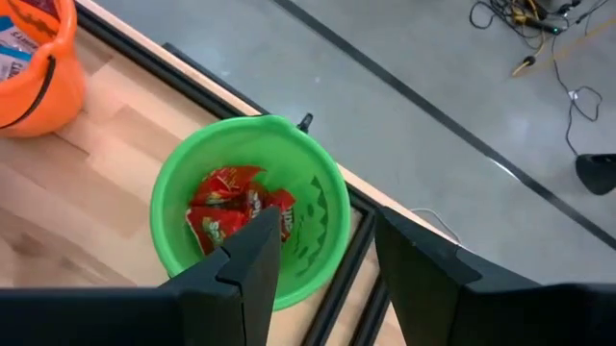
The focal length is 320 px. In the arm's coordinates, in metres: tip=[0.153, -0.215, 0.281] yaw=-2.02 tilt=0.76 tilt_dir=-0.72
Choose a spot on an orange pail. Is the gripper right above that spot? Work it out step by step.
Orange pail: pixel (41, 94)
Where the gripper would land: (253, 270)
Offset right in the image ≈ -0.199 m
Offset up in the image ≈ 0.130 m
Image right, in the arm's axes = (cos(yaw), sin(yaw)) = (cos(-2.02), sin(-2.02)) = (-0.434, -0.901)
Image up, in the arm's axes = (-sin(yaw), cos(yaw)) = (0.901, -0.434)
Move = offset right × image right + offset up × image up = -0.199 × (-0.434, -0.901) + 0.130 × (0.901, -0.434) = (0.203, 0.123) m
New position = tip + move = (0.153, -0.215) + (0.203, 0.123) = (0.356, -0.092) m
Length of the move = √(0.203² + 0.123²) = 0.237 m
Lined up (within 0.02 m)? 0.237 ≥ 0.02, so no
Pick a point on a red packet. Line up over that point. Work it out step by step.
Red packet: pixel (215, 224)
Where the gripper would land: (253, 270)
Offset right in the image ≈ -0.048 m
Offset up in the image ≈ 0.040 m
Image right, in the arm's axes = (cos(yaw), sin(yaw)) = (cos(-2.02), sin(-2.02)) = (-0.434, -0.901)
Image up, in the arm's axes = (-sin(yaw), cos(yaw)) = (0.901, -0.434)
Move = offset right × image right + offset up × image up = -0.048 × (-0.434, -0.901) + 0.040 × (0.901, -0.434) = (0.057, 0.026) m
New position = tip + move = (0.153, -0.215) + (0.057, 0.026) = (0.210, -0.189) m
Length of the move = √(0.057² + 0.026²) = 0.063 m
Lined up before moving (within 0.02 m)? 0.063 ≥ 0.02, so no
